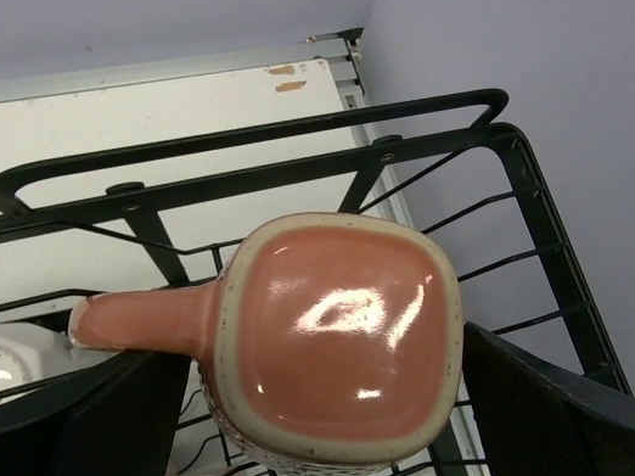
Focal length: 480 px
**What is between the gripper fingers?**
A salmon-pink mug

**Between the surface at (77, 386) and the surface at (507, 62), what's closest to the camera? Tell me briefly.**
the surface at (77, 386)

**Please report the distance between the lens and the salmon mug at (340, 330). Round it. Tell me briefly.**
The camera is 10 centimetres from the salmon mug at (340, 330).

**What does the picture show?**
A glossy salmon-pink mug with a cream edge sits between dark gripper fingers, in front of a black wire rack near a pale wall.

**What's the front-to-back distance from the point at (231, 141) to the surface at (187, 207), relative to the camera? Round it. Tell me briefly.**
The gap is 27 centimetres.

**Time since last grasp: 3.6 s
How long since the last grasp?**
The last grasp was 3.6 seconds ago.

